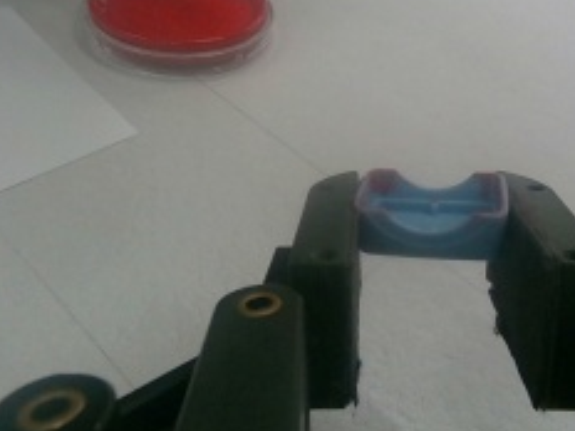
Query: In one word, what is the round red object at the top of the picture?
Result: Dish
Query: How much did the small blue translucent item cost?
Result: The photo doesn't show its price, so I can't tell.
Query: Tell me if the surface at (199, 330) is nearer to the camera than 0.1 meters. Yes or no?
Result: no
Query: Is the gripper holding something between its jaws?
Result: Yes, it is.
Query: Let me know the depth of the surface at (392, 159). Reply in plain English.
Result: I'd estimate 0.206 meters.
